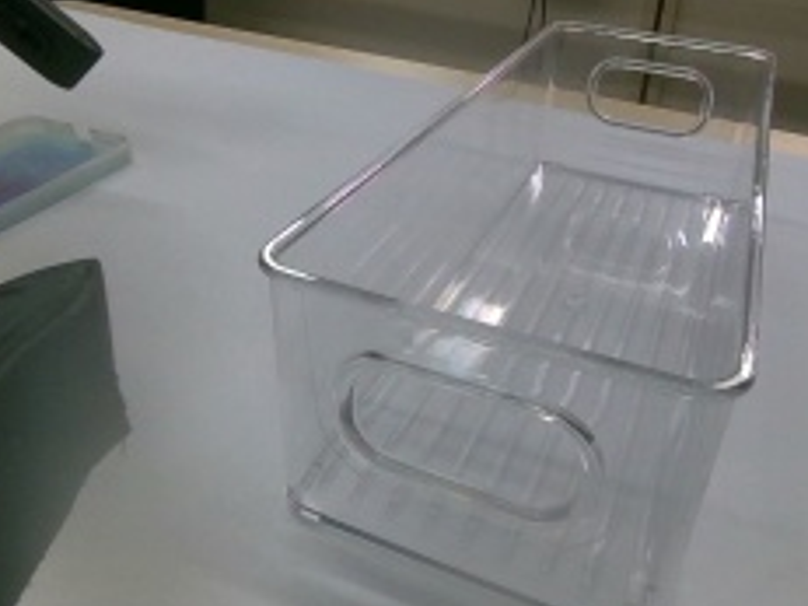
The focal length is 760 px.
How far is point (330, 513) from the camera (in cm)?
19.0
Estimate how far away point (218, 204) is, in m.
0.338
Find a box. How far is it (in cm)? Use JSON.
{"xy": [512, 281], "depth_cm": 29.0}
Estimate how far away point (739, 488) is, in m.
0.206
